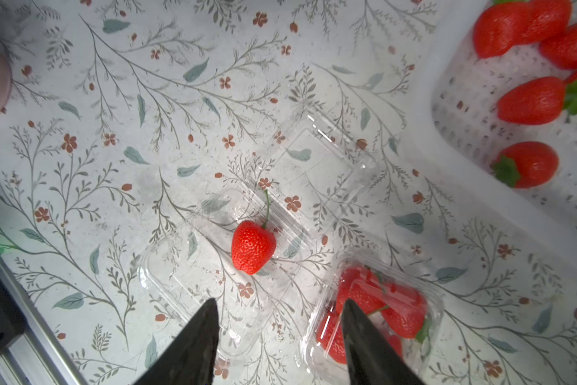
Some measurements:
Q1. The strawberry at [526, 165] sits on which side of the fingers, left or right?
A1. The strawberry at [526, 165]? right.

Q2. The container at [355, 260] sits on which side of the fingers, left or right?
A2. The container at [355, 260]? right.

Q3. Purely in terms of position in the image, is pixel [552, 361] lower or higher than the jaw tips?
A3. Pixel [552, 361] is lower in the image.

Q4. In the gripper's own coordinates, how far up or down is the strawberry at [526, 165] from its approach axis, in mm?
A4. It's 21 mm up.

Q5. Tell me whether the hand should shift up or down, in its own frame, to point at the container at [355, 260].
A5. Shift down.

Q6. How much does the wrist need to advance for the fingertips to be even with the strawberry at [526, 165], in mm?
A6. It's 117 mm.

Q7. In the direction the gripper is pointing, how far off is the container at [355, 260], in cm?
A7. 10.5 cm ahead.

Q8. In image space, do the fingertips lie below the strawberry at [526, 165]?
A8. Yes.

